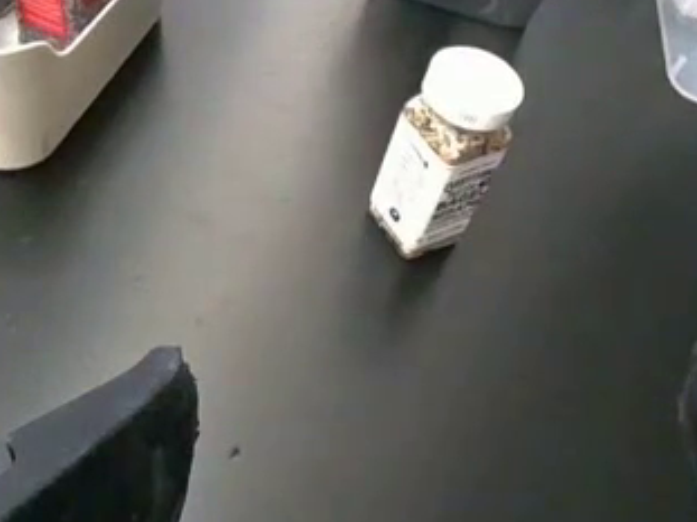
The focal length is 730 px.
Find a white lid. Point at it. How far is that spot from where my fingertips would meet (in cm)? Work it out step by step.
Where the fingertips would meet: at (439, 386), depth: about 11.0 cm
White lid: at (471, 90), depth: about 32.4 cm
Forward = object depth - fingertip depth = 32.4 - 11.0 = 21.4 cm
Right of the fingertips: about 3.4 cm
Down from the fingertips: about -9.4 cm
Straight-line distance = sqrt(forward^2 + right^2 + down^2) = sqrt(21.4^2 + 3.4^2 + (-9.4)^2) = 23.6 cm
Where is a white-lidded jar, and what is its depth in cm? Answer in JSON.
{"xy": [451, 137], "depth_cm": 33.2}
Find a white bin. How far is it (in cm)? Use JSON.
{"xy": [10, 92], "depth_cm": 32.4}
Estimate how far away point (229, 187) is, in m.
0.395
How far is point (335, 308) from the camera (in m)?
0.364
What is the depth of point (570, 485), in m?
0.338
